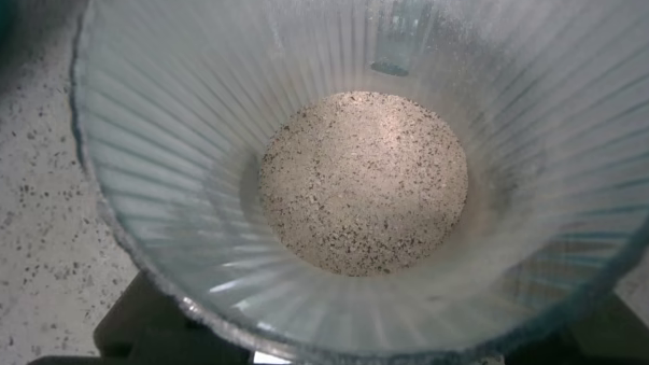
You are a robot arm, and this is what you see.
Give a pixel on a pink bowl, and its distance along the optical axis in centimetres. Not in frame
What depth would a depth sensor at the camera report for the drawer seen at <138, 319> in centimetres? Drawer not visible
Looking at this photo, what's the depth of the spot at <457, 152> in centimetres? About 15.1 cm
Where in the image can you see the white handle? No white handle in this image
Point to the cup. <363, 167>
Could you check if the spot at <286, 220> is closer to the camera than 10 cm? No
